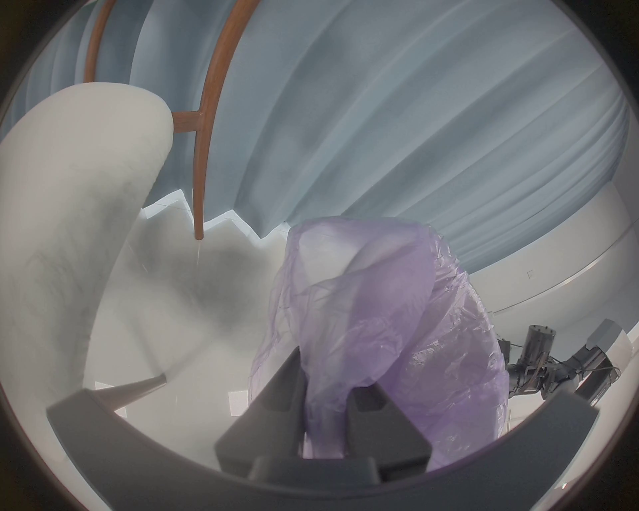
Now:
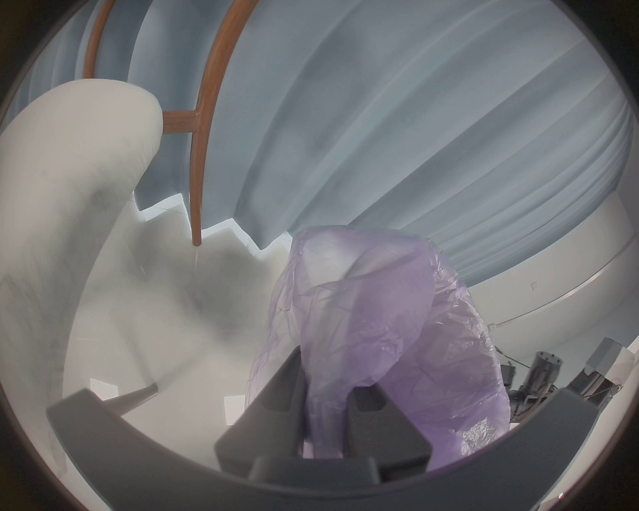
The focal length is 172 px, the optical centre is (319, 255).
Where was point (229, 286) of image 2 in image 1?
[231, 276]
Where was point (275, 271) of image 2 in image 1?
[275, 261]
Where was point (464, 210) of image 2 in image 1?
[456, 198]
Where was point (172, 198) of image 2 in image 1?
[172, 195]
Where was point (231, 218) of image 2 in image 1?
[231, 209]
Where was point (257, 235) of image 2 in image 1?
[257, 224]
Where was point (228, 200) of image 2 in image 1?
[229, 193]
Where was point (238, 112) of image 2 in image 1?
[237, 111]
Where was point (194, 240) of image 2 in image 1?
[196, 234]
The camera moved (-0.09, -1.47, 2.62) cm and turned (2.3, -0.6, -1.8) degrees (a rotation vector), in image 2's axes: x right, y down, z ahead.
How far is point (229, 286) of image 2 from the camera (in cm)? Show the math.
Same point in image 1: (231, 276)
Lens distortion: too large to triangulate
Depth ≈ 47.6 cm
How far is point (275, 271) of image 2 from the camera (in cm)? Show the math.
Same point in image 1: (275, 261)
Lens distortion: small
Without the rotation = (275, 261) rotated by (-2.3, 0.6, 1.8) degrees = (277, 267)
Disparity in y = 267 − 271 = -4 px, too small to triangulate
Depth ≈ 59.7 cm
